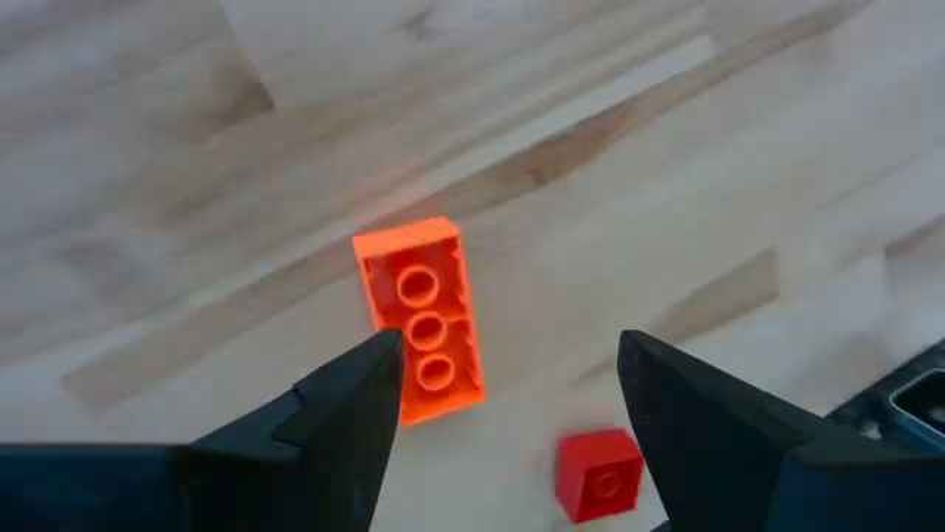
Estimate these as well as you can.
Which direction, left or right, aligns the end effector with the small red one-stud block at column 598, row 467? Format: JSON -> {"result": "right"}
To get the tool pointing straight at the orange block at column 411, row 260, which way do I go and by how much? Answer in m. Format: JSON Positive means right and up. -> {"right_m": -0.030, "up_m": 0.007}
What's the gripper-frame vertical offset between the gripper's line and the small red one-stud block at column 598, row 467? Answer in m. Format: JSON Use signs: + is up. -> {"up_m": -0.094}
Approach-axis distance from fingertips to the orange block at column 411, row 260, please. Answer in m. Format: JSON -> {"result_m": 0.045}
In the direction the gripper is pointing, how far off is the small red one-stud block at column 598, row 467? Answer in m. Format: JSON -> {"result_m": 0.067}
